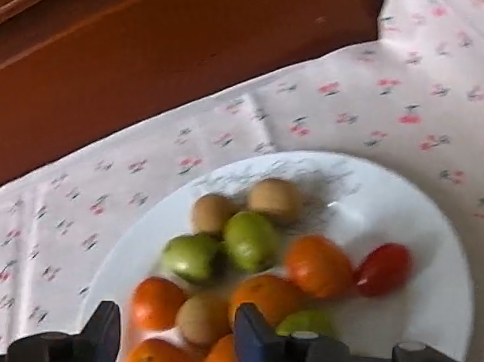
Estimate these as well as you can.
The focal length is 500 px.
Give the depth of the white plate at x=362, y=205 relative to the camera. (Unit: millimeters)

Approximately 254 millimeters.

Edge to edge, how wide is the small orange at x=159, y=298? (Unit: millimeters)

25 millimeters

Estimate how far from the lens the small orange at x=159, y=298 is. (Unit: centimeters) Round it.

The small orange at x=159, y=298 sits about 25 centimeters away.

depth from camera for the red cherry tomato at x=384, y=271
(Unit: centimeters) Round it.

It's roughly 21 centimeters from the lens.

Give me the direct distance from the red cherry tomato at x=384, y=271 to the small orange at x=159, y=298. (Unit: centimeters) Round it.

Looks like 11 centimeters.

